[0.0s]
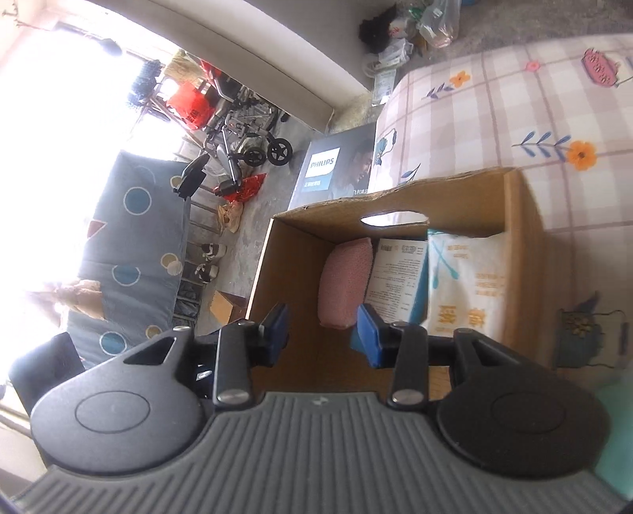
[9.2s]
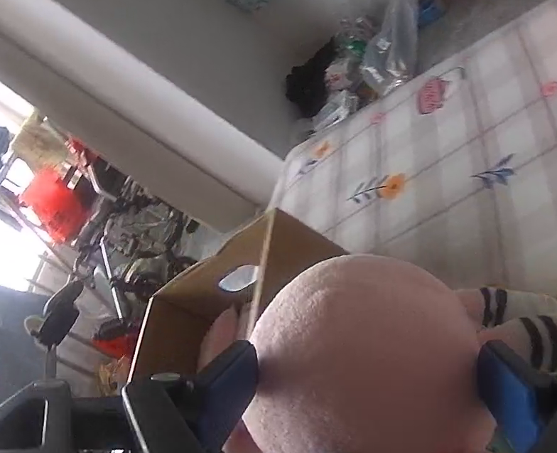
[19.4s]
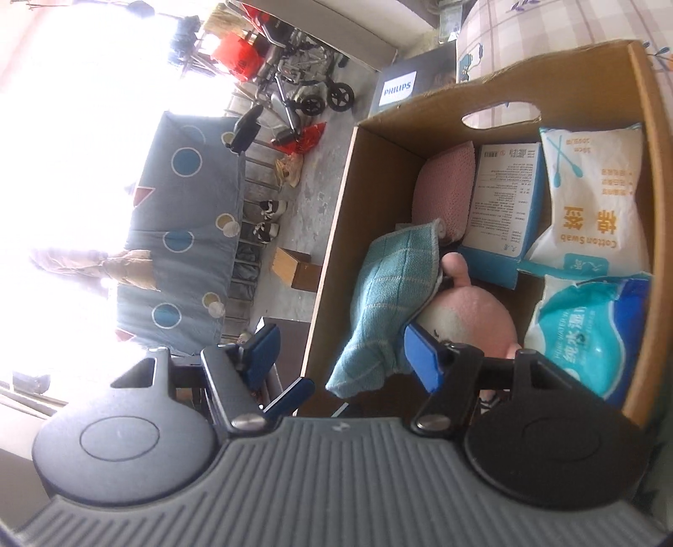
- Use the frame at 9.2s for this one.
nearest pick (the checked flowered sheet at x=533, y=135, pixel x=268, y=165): the checked flowered sheet at x=533, y=135
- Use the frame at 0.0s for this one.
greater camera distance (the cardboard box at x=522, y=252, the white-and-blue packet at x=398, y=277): the white-and-blue packet
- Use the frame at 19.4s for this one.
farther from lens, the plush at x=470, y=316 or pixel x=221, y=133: pixel x=221, y=133
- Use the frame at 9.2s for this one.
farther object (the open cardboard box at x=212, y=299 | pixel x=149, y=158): pixel x=149, y=158
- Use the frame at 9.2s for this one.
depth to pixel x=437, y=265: 48.2 centimetres
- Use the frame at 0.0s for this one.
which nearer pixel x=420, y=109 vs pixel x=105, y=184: pixel x=420, y=109
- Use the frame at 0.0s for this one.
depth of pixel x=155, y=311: 199.9 centimetres
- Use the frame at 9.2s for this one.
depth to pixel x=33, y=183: 226.1 centimetres
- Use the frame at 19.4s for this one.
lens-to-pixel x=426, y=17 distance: 110.3 centimetres
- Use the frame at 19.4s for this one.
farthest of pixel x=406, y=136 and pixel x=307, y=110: pixel x=307, y=110
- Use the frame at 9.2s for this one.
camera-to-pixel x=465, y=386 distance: 12.5 centimetres
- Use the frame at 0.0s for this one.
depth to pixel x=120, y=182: 181.5 centimetres
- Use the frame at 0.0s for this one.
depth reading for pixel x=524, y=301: 14.9 centimetres
